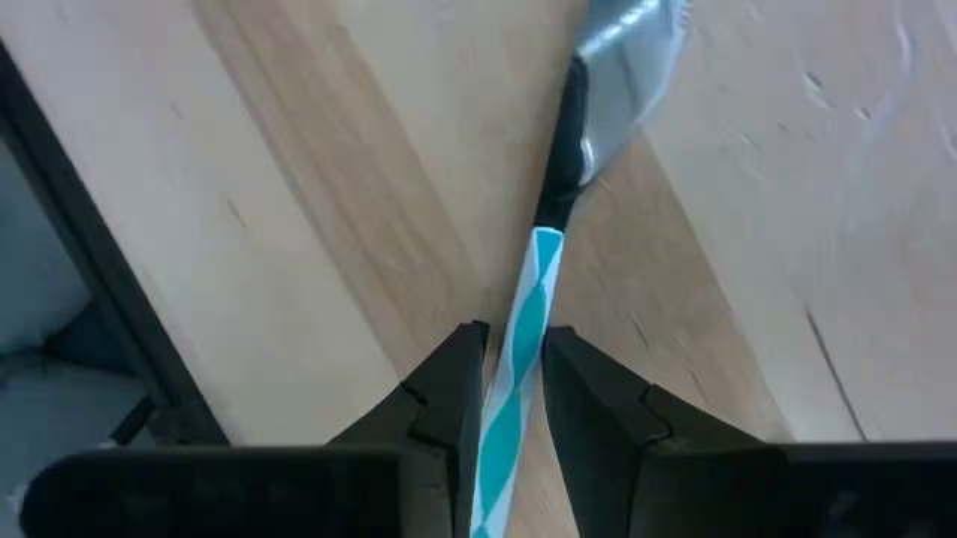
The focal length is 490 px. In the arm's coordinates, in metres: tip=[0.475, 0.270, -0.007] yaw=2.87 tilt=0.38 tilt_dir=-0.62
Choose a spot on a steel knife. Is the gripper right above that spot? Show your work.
Steel knife: pixel (527, 323)
Going straight down, the gripper lands at: (524, 350)
Gap right in the picture ~ 0.003 m
Gap up in the picture ~ 0.011 m
Picture right, in the arm's axes = (cos(yaw), sin(yaw)) = (cos(2.87), sin(2.87)) = (-0.963, 0.268)
Picture up, in the arm's axes = (-sin(yaw), cos(yaw)) = (-0.268, -0.963)
Move = gap right * picture right + gap up * picture up = 0.003 * (-0.963, 0.268) + 0.011 * (-0.268, -0.963) = (-0.006, -0.010) m
Goal = tip + move = (0.475, 0.270) + (-0.006, -0.010) = (0.469, 0.260) m
Distance to move = sqrt((-0.006)**2 + (-0.010)**2) = 0.012 m
Lined up (within 0.02 m)? 0.012 < 0.02, so yes
